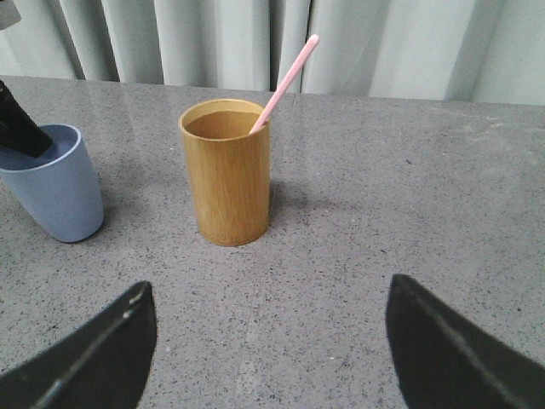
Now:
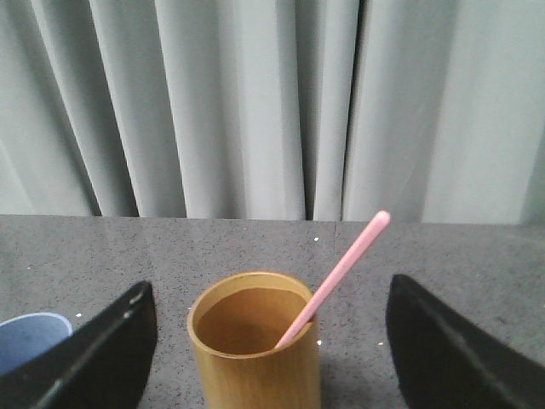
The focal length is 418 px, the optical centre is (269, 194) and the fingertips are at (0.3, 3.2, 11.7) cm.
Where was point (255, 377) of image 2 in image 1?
[225, 155]
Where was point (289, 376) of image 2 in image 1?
[248, 158]
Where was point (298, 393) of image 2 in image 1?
[253, 174]
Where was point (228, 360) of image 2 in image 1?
[208, 142]
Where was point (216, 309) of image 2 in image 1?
[198, 122]
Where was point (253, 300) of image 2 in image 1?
[225, 120]
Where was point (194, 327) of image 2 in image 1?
[184, 126]
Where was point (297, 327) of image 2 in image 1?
[255, 128]
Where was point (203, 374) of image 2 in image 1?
[189, 157]
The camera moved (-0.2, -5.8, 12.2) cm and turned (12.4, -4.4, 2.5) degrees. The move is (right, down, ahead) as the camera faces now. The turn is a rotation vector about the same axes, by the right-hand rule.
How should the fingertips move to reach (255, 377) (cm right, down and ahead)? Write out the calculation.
Same point in image 1: (225, 155)
Lens distortion: small
With the camera's turn undone = (225, 155) rotated by (-12.4, 4.4, -2.5) degrees = (258, 247)
Shift in y = 247 - 377 = -130 px
Pixels from centre = 247 - 194 = 53 px
Depth = (focal length * move down - pixels from centre * move ahead) / shift = (418 * (-5.8) - 53 * 12.2) / (-130) = (-2424.4 - 646.6) / (-130) = -3071 / (-130) = 23.6 cm
Right of the camera = (x - centre x) * depth / focal length = (255 - 269) * 23.6 / 418 = -0.8 cm
Down from the camera = (y - centre y) * depth / focal length = (377 - 194) * 23.6 / 418 = 10.3 cm
Offset = (right, down, depth) - fingertips = (-0.8, 10.3, 23.6) - (0.3, 3.2, 11.7) = (-1.1, 7.1, 11.9) cm
Between the fingers? no
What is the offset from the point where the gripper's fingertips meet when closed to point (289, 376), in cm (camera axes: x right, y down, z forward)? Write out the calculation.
Same point in image 1: (248, 158)
Lens distortion: small
With the camera's turn undone = (248, 158) rotated by (-12.4, 4.4, -2.5) degrees = (281, 249)
Shift in y = 249 - 376 = -127 px
Pixels from centre = 249 - 194 = 55 px
Depth = (focal length * move down - pixels from centre * move ahead) / shift = (418 * (-5.8) - 55 * 12.2) / (-127) = (-2424.4 - 671) / (-127) = -3095.4 / (-127) = 24.4 cm
Right of the camera = (x - centre x) * depth / focal length = (289 - 269) * 24.4 / 418 = 1.2 cm
Down from the camera = (y - centre y) * depth / focal length = (376 - 194) * 24.4 / 418 = 10.6 cm
Offset = (right, down, depth) - fingertips = (1.2, 10.6, 24.4) - (0.3, 3.2, 11.7) = (0.9, 7.4, 12.7) cm
Between the fingers? no
